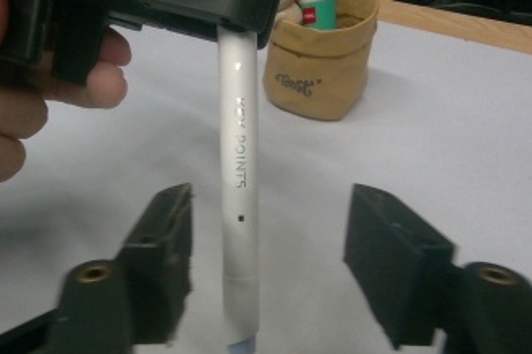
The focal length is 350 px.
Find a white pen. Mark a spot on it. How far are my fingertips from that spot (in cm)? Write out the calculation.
Where the fingertips would meet: pixel (263, 214), depth ≈ 11.2 cm
White pen: pixel (236, 44), depth ≈ 11.1 cm
Ahead = object depth − fingertip depth = 11.1 − 11.2 = -0.1 cm
Right of the fingertips ≈ -0.8 cm
Down from the fingertips ≈ -5.4 cm
Distance = √(ahead² + right² + down²) = √((-0.1)² + (-0.8)² + (-5.4)²) = 5.5 cm
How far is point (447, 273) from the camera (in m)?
0.068
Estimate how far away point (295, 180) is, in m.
0.248
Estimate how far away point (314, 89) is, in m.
0.263
